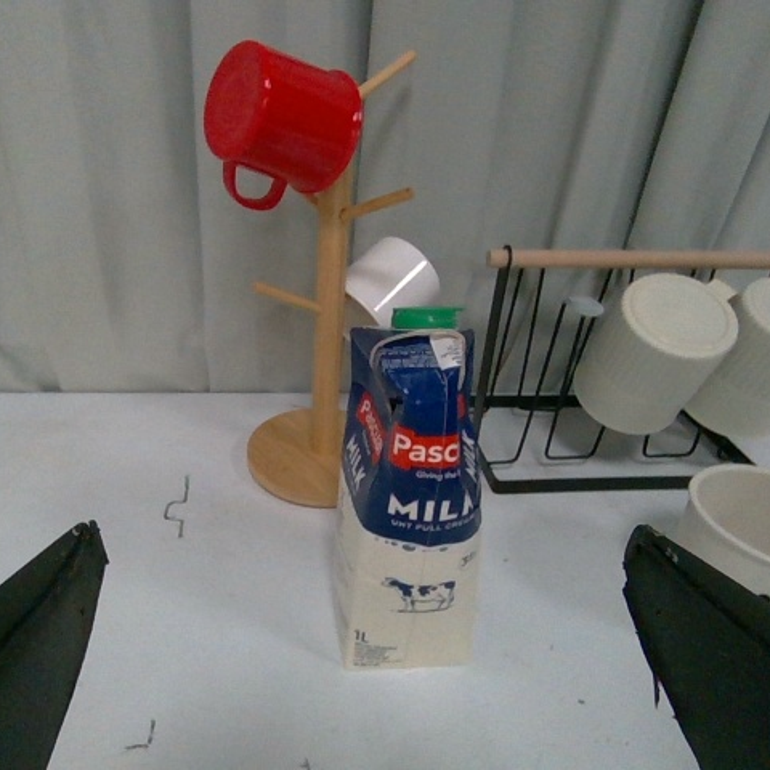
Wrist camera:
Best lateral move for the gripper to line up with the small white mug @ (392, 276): right.
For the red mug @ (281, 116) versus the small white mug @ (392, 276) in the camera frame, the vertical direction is up.
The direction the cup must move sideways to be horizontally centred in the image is left.
